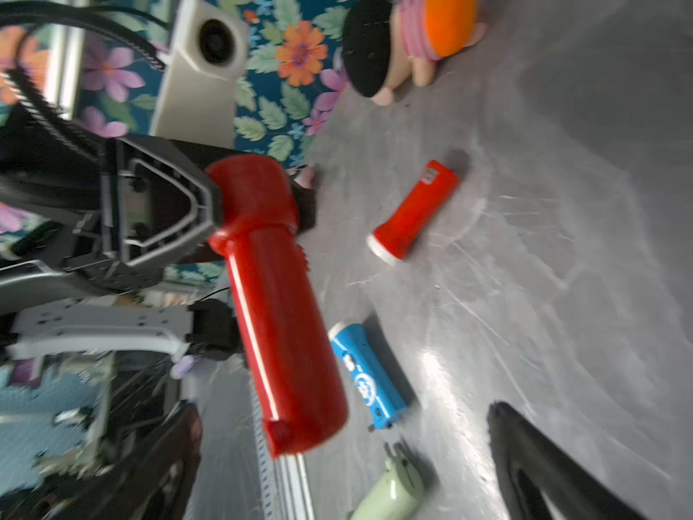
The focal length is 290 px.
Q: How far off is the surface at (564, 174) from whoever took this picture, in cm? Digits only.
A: 25.0
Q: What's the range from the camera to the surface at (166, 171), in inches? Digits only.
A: 5.1
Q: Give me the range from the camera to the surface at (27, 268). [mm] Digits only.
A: 244
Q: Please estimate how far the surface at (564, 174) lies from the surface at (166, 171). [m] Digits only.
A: 0.292
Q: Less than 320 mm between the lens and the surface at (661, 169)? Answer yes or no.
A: yes
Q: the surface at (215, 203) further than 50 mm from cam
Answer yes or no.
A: yes
